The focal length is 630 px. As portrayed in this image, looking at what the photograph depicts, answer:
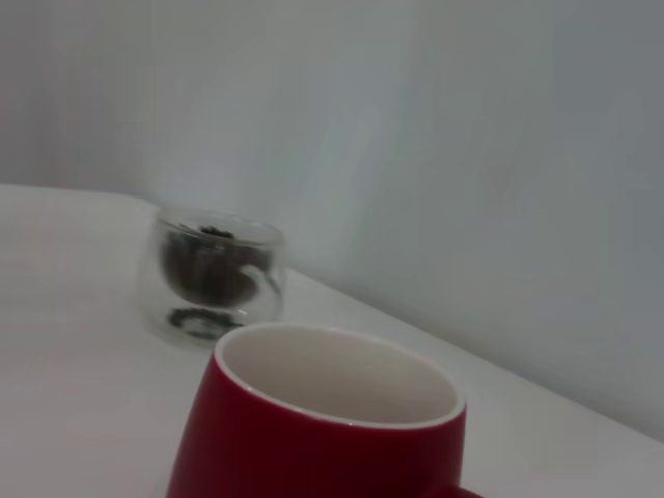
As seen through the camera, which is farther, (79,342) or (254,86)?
(254,86)

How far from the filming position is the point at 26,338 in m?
0.38

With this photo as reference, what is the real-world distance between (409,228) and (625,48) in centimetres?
21.7

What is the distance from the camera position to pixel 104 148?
81.7cm

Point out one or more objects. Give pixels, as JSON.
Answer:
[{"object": "glass", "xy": [213, 276]}, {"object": "red cup", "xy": [301, 446]}]

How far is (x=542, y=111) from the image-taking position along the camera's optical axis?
47.9 cm

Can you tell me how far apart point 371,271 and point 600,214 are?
206 millimetres

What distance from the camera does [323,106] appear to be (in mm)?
594

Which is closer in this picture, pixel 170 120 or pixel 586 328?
pixel 586 328

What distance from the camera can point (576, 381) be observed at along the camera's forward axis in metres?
0.49

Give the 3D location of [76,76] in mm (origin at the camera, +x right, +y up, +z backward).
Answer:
(-346, 229, -834)

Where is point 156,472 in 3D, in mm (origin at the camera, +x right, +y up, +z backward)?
(-82, -99, -283)

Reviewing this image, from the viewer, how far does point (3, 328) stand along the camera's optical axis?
38.6cm

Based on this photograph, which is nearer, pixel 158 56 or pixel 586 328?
pixel 586 328

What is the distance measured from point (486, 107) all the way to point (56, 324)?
352 mm

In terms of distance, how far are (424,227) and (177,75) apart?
35.7 cm

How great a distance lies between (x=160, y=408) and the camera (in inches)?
13.22

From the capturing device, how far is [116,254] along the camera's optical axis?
1.907ft
